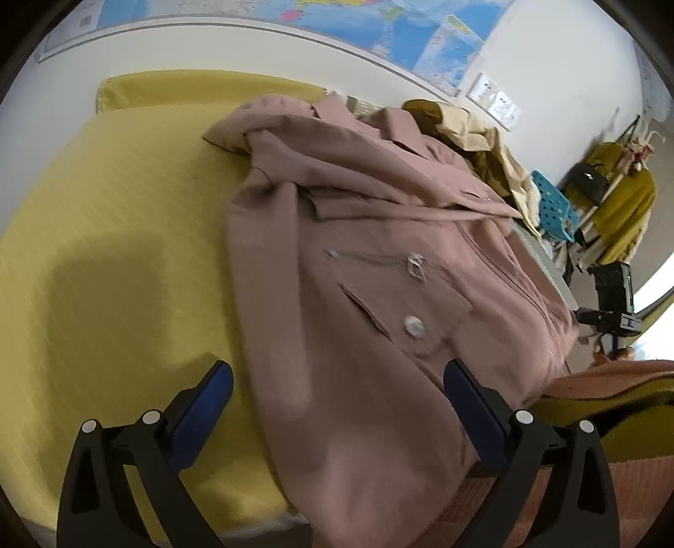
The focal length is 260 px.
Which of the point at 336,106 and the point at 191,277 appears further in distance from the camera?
the point at 336,106

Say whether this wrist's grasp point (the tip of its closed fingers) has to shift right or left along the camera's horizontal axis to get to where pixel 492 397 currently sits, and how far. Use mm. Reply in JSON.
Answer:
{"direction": "right", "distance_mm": 56}

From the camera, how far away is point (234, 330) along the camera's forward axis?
12.5 centimetres

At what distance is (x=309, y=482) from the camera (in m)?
0.09

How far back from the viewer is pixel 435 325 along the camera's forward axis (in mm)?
153

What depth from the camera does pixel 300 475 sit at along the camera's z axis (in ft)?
0.30

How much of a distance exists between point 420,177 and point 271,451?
0.25 metres

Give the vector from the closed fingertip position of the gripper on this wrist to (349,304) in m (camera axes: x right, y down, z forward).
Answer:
(0.007, -0.024, 0.017)

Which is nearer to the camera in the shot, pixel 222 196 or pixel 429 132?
pixel 222 196

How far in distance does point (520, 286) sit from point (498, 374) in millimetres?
130

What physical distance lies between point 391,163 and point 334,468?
0.763 feet

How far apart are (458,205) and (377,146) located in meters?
0.13

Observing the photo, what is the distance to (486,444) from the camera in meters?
0.06

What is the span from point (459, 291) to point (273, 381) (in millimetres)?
146

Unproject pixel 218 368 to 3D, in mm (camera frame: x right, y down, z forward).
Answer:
(-49, 33, 95)

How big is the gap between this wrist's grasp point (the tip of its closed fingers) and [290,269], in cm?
5.4

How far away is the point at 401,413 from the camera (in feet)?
0.39

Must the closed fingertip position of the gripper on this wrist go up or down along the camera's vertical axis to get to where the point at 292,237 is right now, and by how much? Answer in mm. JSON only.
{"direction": "up", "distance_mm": 65}

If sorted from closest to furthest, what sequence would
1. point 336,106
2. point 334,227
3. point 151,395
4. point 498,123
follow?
point 151,395 < point 334,227 < point 336,106 < point 498,123

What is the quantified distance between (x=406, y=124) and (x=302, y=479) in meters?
0.49

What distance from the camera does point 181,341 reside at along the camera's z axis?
4.29 inches

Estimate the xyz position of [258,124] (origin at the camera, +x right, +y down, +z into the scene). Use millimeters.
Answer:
(-71, -146, 192)

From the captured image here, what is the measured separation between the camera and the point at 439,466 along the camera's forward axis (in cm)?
10.2

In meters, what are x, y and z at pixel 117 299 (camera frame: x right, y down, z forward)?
(-0.120, 0.007, 0.103)

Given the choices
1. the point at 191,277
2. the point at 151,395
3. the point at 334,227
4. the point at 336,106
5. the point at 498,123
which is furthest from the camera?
the point at 498,123

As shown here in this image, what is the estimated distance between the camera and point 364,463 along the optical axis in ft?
0.33
